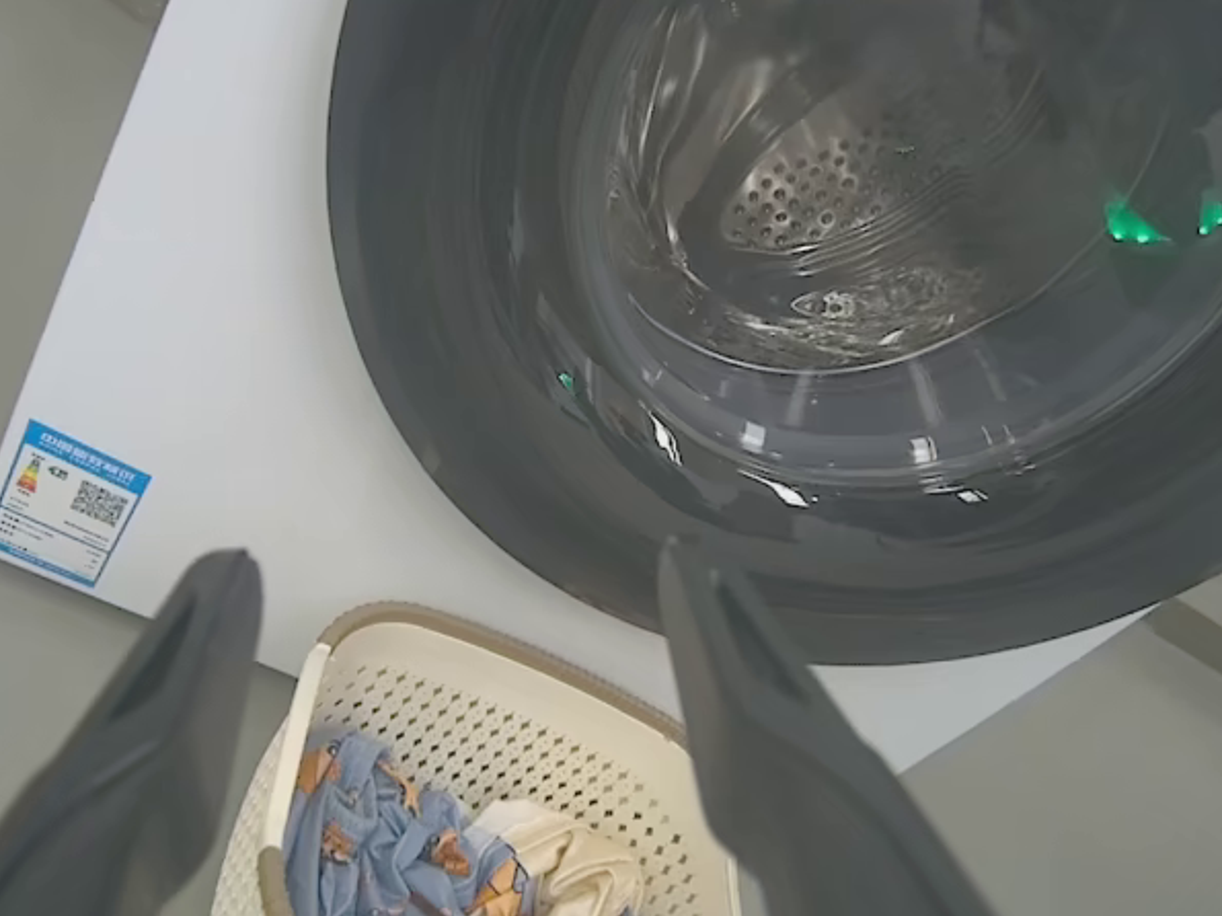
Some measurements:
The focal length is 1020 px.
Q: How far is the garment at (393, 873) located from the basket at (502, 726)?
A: Roughly 0.114 metres in a straight line.
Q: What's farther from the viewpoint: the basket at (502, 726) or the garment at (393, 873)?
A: It's the basket.
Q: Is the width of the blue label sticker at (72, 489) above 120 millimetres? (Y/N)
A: N
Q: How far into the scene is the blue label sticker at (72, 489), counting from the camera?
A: 0.513 metres, roughly.
